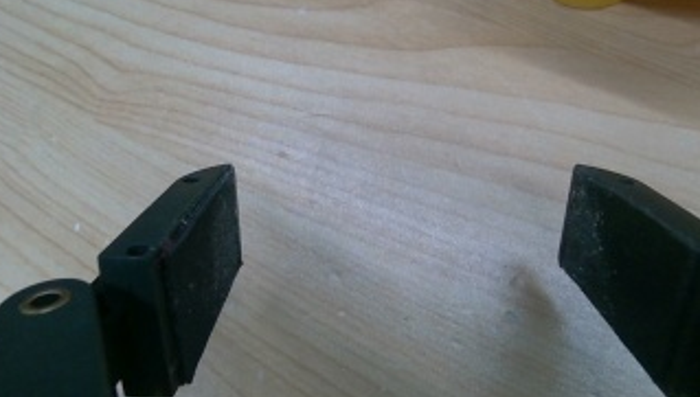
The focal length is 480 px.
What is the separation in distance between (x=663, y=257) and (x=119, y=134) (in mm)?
136

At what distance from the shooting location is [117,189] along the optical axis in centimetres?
13.1

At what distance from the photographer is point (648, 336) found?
0.240ft

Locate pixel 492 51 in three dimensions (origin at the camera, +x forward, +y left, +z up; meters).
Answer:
(0.145, -0.044, 0.046)

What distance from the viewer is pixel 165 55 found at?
15.2cm

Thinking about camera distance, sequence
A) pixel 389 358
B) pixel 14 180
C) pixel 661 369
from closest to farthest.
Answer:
pixel 661 369
pixel 389 358
pixel 14 180

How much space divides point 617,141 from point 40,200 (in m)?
0.158

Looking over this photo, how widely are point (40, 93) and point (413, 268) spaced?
0.126m

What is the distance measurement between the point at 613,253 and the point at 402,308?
0.156ft

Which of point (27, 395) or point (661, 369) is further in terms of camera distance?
point (661, 369)

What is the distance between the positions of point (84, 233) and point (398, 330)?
84mm

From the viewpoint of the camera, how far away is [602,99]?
134mm

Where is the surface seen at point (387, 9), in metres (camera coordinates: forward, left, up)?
(0.155, -0.012, 0.063)

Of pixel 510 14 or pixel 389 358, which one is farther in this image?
pixel 510 14

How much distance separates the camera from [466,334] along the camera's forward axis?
0.354 feet

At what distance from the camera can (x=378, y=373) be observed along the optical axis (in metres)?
0.106

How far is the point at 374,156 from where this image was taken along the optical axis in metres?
0.130

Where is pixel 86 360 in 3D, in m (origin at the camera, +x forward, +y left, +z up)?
(0.054, 0.029, -0.018)

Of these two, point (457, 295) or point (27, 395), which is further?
point (457, 295)

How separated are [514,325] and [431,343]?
0.019 metres

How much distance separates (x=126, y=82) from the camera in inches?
5.84

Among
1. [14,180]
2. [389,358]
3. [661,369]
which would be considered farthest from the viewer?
[14,180]

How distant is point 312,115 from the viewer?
13.8 centimetres
